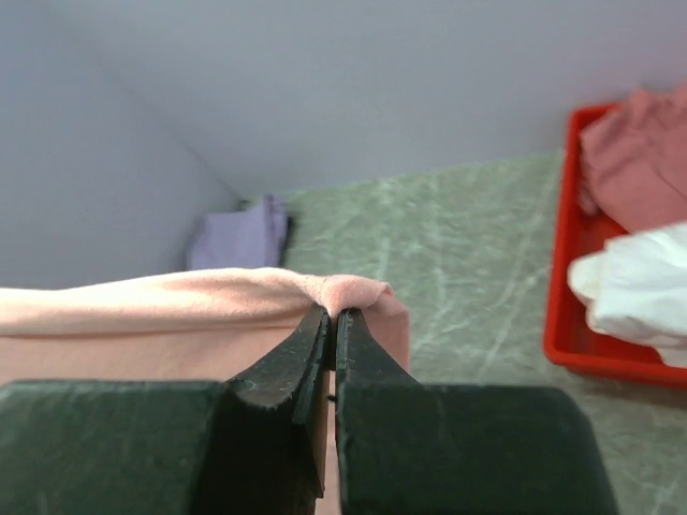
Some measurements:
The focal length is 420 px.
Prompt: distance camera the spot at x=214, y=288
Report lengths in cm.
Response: approximately 17.6 centimeters

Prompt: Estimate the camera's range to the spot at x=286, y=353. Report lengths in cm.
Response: approximately 9.3 centimeters

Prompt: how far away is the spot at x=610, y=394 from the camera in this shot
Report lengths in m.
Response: approximately 0.508 meters

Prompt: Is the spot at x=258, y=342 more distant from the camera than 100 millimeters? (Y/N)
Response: Y

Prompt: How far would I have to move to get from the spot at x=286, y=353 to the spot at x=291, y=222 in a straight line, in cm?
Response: approximately 92.0 centimeters

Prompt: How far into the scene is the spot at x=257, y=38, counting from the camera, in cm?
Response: approximately 73.4 centimeters

